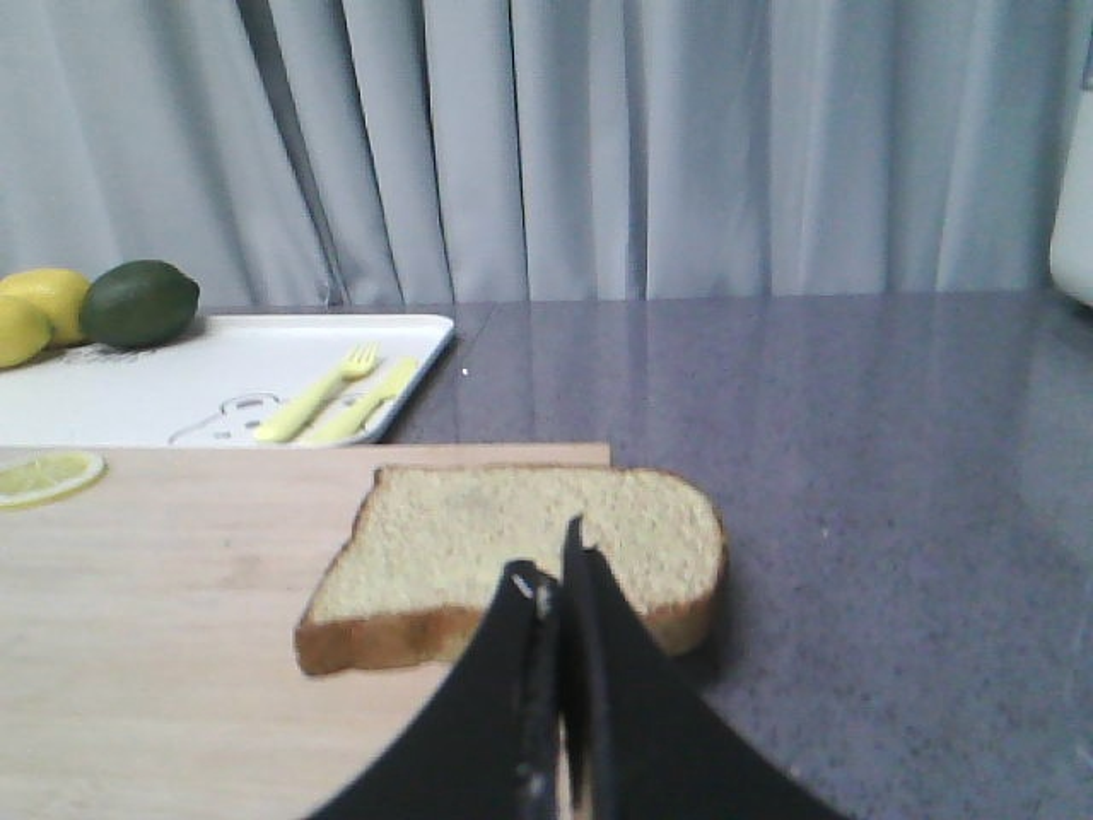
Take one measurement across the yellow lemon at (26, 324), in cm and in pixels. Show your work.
True size ≈ 4.3 cm
Edges: (26, 303), (26, 361)
Size in the image = 361 - 303 = 58 px
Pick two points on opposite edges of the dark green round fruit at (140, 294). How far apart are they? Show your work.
True size ≈ 6.9 cm
Edges: (140, 260), (140, 347)
Size in the image = 347 - 260 = 87 px
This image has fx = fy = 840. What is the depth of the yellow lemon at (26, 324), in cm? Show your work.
Depth = focal length * true size / size in the image = 840 * 4.3 / 58 = 62.3 cm
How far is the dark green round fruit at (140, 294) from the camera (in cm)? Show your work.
Depth = focal length * true size / size in the image = 840 * 6.9 / 87 = 66.6 cm
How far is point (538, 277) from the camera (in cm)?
78.5
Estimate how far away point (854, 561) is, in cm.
34.6
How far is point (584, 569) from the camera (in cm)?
10.7
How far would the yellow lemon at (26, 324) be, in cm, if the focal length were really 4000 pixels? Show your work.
Depth = focal length * true size / size in the image = 4000 * 4.3 / 58 = 296.6 cm
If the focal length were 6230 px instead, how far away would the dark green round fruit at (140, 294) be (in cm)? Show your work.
Depth = focal length * true size / size in the image = 6230 * 6.9 / 87 = 494.1 cm
